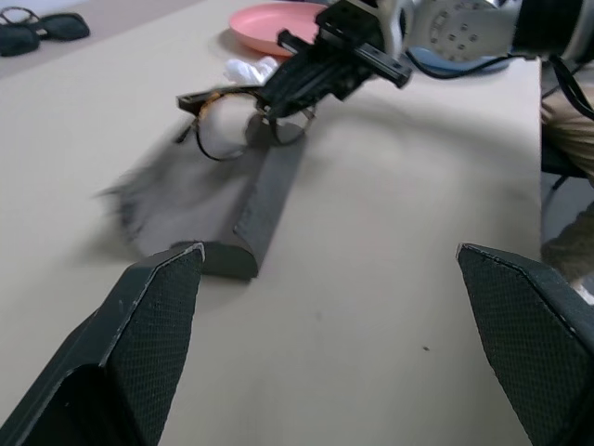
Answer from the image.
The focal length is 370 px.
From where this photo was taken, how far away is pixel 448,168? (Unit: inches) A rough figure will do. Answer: 13 inches
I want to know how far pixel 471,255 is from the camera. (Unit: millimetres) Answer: 97 millimetres
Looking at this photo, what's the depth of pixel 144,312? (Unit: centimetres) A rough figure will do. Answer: 7 centimetres
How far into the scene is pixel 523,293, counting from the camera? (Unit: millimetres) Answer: 73 millimetres
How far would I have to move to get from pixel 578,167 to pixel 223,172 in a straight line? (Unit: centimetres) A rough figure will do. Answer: 98 centimetres
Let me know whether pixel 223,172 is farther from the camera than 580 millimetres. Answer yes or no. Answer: no
